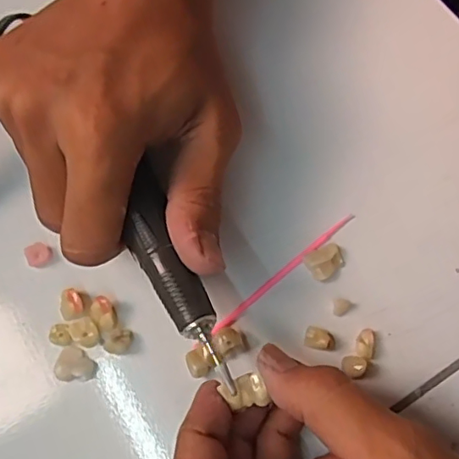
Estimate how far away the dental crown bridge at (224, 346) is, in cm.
24.7
